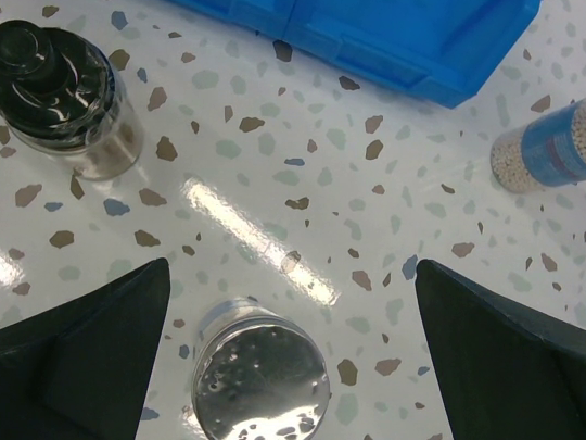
Prompt: How much farther away does the point at (315, 120) sit than the point at (247, 364)?
Response: 0.179 m

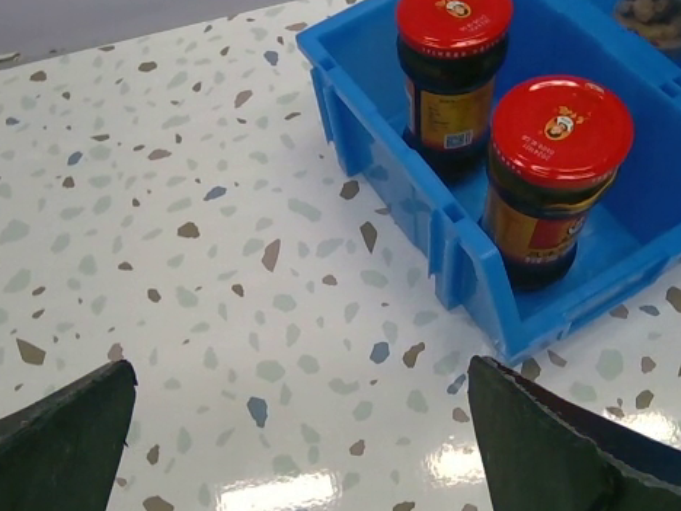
Prompt: How much farther away does the point at (376, 242) sit than the point at (622, 345)?
Response: 0.061 m

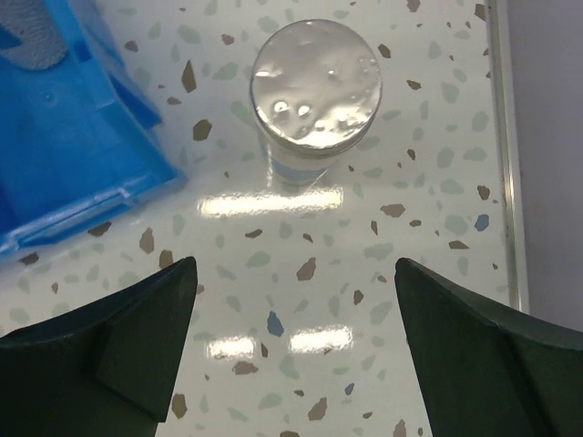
Prompt: How much farther away does the point at (192, 254) sit than the point at (53, 338)?
Response: 0.227 m

